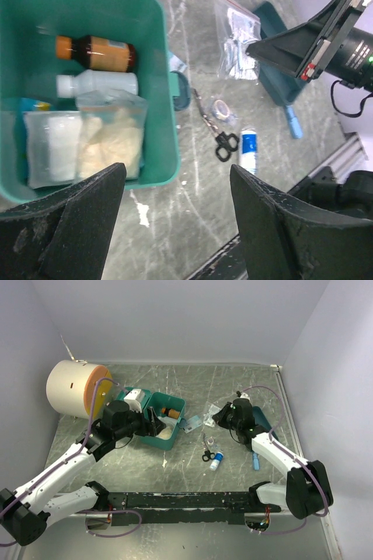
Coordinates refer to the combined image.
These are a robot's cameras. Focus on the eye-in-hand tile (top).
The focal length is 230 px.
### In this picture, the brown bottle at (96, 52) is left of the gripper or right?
left

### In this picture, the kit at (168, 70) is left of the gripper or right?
left

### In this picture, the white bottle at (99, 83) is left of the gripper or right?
left

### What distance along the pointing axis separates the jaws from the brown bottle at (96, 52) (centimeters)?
19.8 centimeters

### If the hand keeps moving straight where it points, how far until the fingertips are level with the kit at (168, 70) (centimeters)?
14.2 centimeters

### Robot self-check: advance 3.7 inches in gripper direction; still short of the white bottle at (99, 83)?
yep

